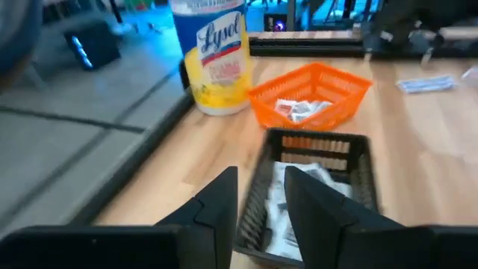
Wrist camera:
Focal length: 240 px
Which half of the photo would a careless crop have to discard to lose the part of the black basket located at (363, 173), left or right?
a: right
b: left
a
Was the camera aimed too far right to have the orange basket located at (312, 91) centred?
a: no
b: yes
a
